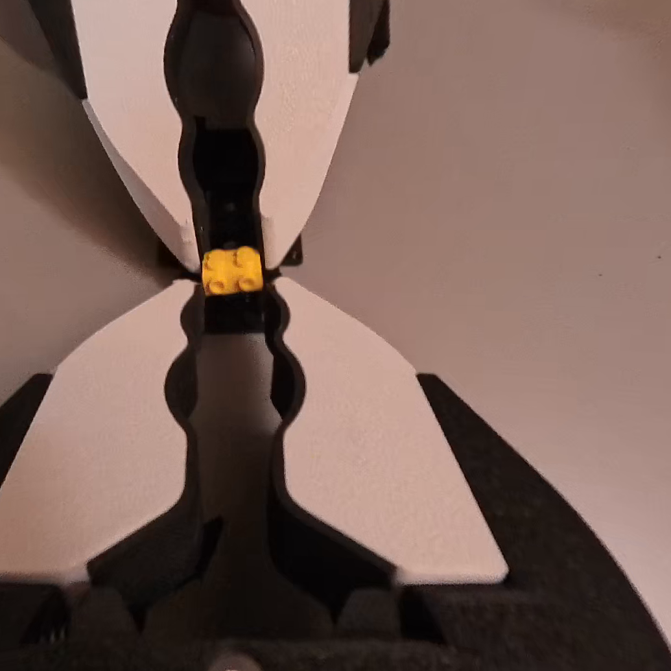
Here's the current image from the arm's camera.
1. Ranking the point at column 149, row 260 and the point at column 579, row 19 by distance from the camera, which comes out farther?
point at column 579, row 19
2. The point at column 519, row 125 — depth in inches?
8.5
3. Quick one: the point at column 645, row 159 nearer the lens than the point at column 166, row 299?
no
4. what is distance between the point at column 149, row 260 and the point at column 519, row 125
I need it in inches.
5.9
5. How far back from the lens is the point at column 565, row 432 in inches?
6.7
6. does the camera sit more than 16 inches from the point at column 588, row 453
no
